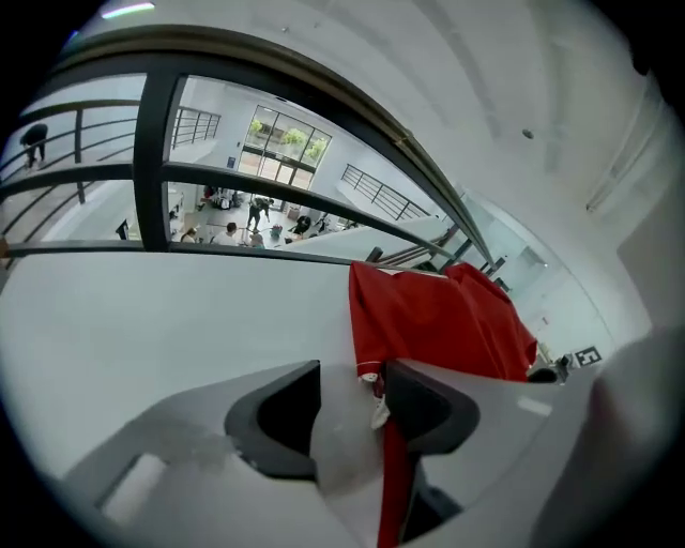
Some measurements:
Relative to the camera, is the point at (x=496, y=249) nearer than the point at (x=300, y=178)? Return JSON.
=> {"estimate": true}
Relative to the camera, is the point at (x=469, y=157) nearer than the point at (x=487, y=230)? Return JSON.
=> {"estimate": true}
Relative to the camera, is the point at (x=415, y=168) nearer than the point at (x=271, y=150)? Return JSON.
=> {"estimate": true}
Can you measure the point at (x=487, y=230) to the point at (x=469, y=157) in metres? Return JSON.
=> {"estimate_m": 2.35}
